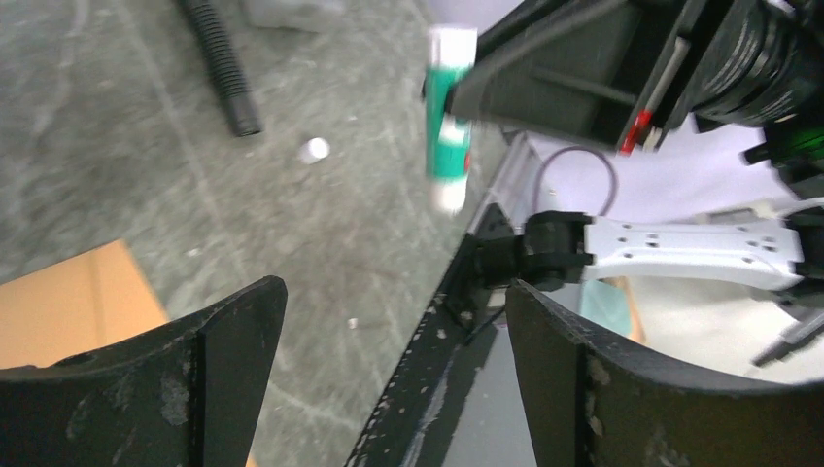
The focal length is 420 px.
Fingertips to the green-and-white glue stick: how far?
~88 mm
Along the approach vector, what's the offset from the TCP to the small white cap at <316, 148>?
~228 mm
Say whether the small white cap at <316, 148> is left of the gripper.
yes
